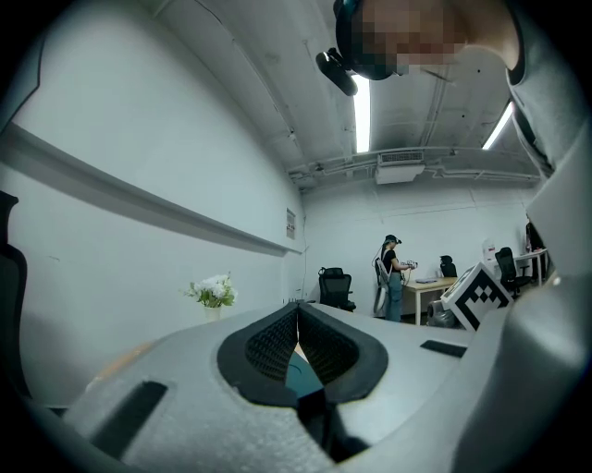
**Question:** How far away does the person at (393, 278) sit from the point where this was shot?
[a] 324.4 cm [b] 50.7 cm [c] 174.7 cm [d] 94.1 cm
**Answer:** [c]

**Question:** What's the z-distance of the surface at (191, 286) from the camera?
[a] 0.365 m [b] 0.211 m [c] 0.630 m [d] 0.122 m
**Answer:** [a]

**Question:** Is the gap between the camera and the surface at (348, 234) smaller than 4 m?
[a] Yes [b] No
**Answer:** [a]

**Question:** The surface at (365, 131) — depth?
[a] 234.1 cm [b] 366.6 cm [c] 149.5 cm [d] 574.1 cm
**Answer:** [c]

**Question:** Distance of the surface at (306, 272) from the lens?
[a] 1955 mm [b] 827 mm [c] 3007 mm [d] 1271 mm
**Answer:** [c]

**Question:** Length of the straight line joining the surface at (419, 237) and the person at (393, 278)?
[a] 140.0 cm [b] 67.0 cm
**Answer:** [a]

